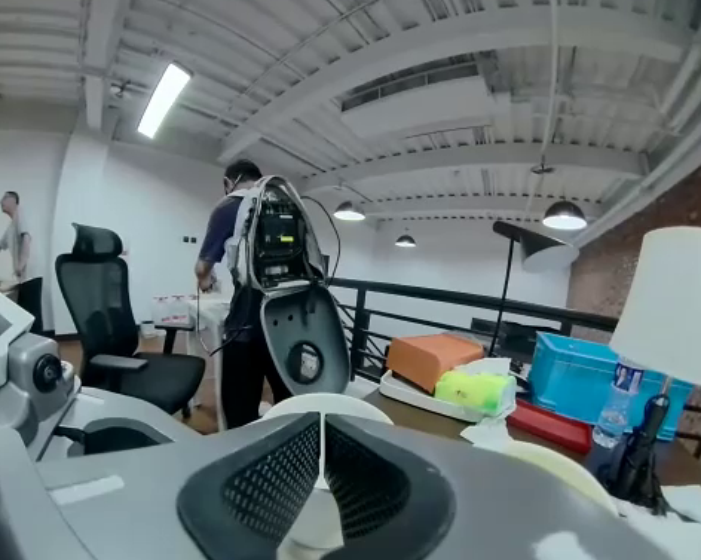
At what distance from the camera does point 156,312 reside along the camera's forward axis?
2.365m

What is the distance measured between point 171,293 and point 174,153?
2.064 meters

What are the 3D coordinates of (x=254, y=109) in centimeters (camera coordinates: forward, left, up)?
(227.5, 109.5, 213.1)

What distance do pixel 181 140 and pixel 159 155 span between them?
1.265 ft

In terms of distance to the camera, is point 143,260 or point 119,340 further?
point 143,260

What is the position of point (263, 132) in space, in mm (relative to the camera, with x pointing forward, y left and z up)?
(2361, 991, 1805)

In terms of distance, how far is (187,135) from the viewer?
98.76 inches

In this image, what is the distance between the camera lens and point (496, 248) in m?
4.540

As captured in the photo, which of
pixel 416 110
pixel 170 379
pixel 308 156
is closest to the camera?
pixel 170 379

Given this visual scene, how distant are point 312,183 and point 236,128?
1.830 meters

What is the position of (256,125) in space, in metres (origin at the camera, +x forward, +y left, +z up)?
(2.290, 1.063, 1.881)

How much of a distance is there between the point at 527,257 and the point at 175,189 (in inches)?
150.13

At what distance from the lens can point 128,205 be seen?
209.3cm

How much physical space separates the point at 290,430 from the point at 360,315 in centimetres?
174.0

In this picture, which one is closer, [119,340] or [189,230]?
[119,340]

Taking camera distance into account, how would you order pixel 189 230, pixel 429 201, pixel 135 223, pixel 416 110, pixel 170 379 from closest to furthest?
pixel 170 379 < pixel 416 110 < pixel 135 223 < pixel 189 230 < pixel 429 201

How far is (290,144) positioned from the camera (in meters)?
3.136

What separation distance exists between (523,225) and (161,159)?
6.657 metres

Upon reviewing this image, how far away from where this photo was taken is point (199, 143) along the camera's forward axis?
2.668 m

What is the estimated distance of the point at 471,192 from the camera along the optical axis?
4186 millimetres

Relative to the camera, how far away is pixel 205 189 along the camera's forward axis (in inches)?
115.87

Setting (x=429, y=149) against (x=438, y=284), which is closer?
(x=429, y=149)

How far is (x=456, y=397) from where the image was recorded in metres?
0.376
